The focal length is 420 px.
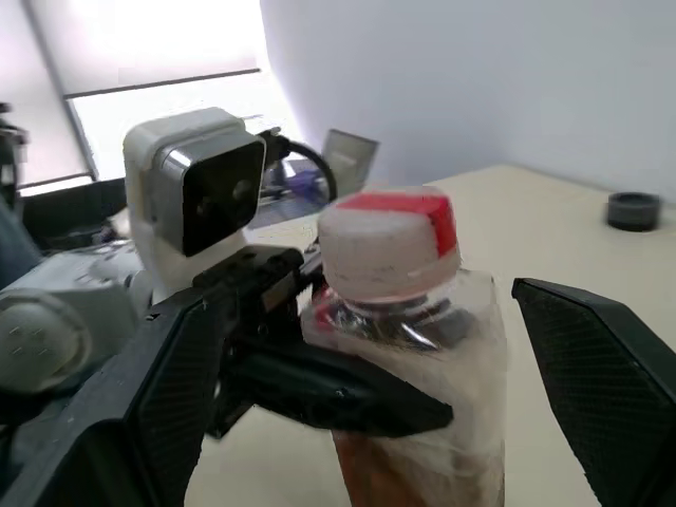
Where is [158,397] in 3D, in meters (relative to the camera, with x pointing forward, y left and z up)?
(0.062, 0.026, -0.022)

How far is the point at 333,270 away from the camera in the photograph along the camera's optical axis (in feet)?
0.355

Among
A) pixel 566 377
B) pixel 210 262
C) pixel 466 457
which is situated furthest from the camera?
pixel 210 262

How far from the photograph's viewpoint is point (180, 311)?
0.076 metres

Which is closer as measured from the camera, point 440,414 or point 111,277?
point 440,414

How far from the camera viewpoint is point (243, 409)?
14.7 centimetres

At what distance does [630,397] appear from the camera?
0.064 metres

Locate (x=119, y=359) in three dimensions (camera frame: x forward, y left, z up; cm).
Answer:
(6.6, 3.4, -1.7)

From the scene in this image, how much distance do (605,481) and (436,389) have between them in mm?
45

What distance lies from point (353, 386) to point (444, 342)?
2.8cm

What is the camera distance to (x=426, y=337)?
0.357 feet

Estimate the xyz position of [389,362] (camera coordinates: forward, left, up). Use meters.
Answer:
(0.115, -0.016, -0.031)

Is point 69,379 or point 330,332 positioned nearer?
point 330,332

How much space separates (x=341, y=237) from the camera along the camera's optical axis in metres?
0.101

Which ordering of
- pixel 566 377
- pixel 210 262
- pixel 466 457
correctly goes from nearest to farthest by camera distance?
pixel 566 377
pixel 466 457
pixel 210 262

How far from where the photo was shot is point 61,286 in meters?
0.207

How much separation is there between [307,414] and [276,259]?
6.5cm

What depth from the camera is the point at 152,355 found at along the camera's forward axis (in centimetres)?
6.6

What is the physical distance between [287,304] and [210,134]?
6.9 centimetres

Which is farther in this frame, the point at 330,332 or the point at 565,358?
the point at 330,332

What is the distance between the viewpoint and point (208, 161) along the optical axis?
0.133m

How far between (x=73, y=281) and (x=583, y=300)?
0.223 meters

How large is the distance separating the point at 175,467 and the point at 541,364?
0.078m
